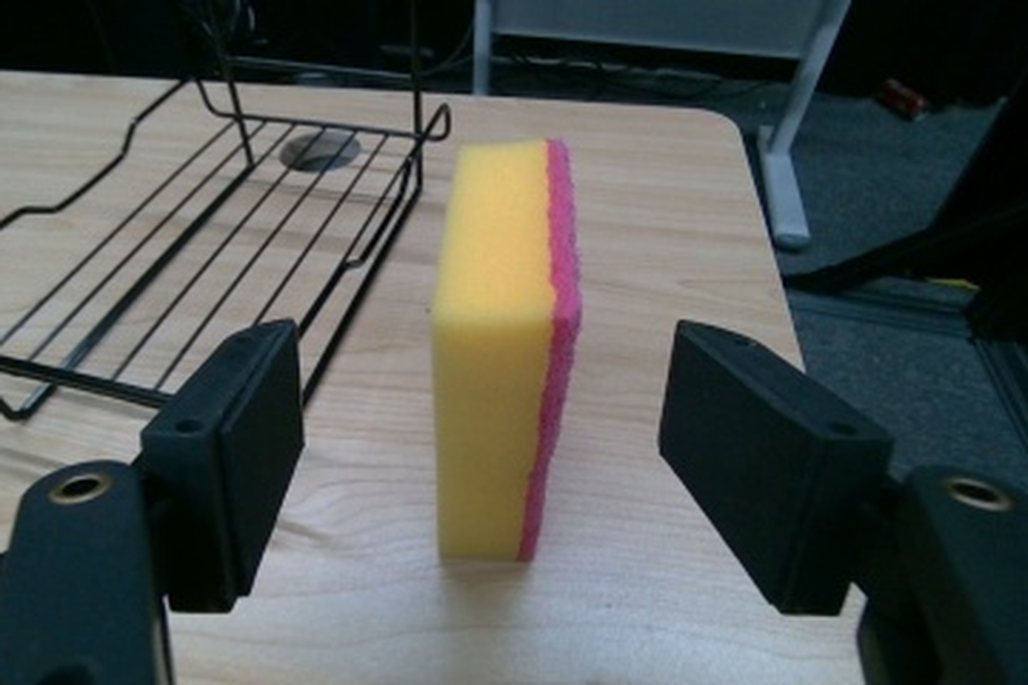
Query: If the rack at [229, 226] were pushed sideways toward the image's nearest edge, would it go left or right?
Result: left
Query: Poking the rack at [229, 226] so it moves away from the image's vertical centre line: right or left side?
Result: right
